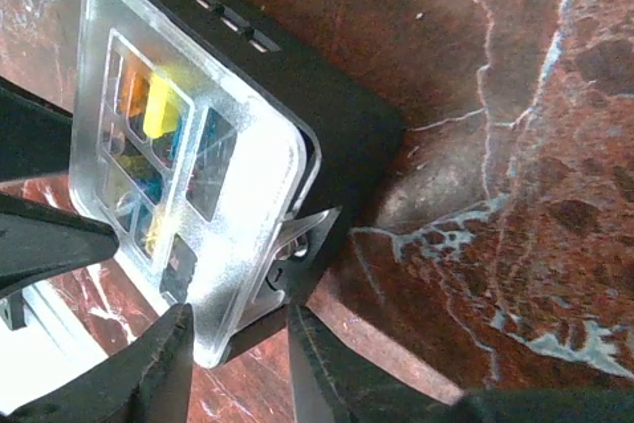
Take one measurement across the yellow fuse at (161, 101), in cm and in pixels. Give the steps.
Actual span ≈ 1.5 cm
Endpoints: (161, 77), (161, 135)
Span in pixels = 135 - 77 = 58 px
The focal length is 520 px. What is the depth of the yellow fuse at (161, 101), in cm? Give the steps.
Distance from the camera = focal length × actual span / span in pixels = 520 × 1.5 / 58 = 13.4 cm
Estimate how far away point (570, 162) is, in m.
0.100
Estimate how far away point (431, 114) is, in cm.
11.8
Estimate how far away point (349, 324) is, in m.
0.156
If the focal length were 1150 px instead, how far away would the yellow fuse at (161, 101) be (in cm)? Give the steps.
Distance from the camera = focal length × actual span / span in pixels = 1150 × 1.5 / 58 = 29.7 cm
